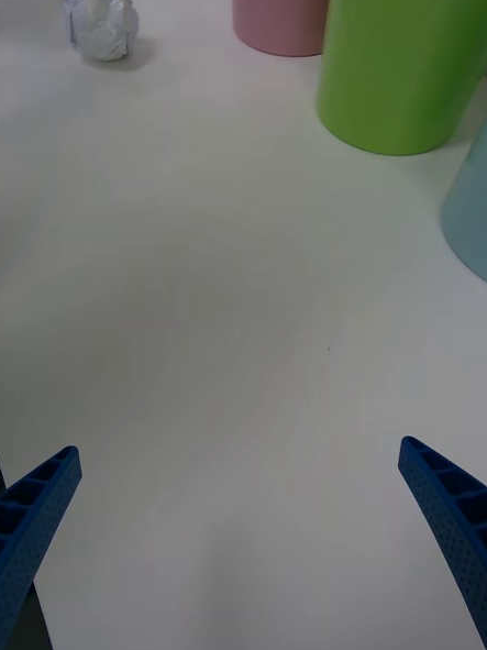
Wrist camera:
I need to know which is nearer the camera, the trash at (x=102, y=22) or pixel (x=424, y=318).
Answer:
Pixel (x=424, y=318).
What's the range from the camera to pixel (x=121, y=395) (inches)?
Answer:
Around 11.7 inches.
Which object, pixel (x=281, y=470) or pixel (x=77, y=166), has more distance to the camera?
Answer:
Pixel (x=77, y=166).
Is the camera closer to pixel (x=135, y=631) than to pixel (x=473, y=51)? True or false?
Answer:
True.
